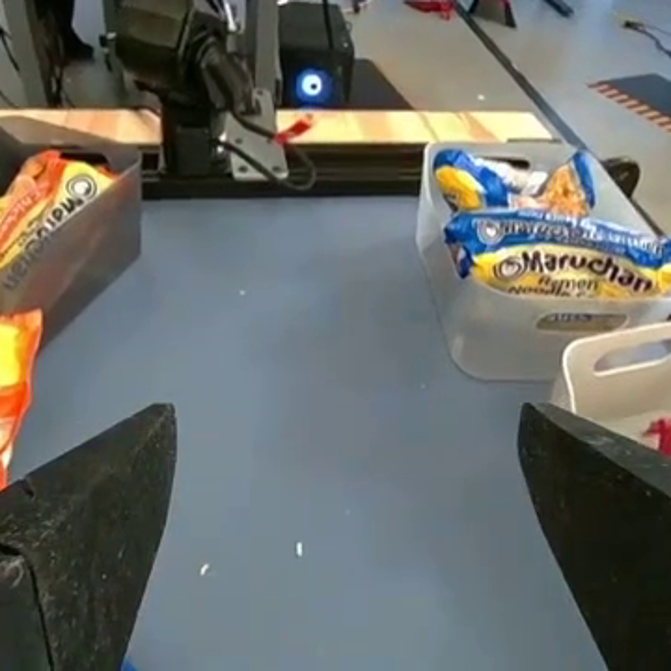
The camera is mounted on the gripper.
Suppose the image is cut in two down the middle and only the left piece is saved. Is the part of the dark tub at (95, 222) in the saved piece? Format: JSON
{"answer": "yes"}
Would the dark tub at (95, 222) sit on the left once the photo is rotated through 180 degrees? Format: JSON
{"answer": "no"}
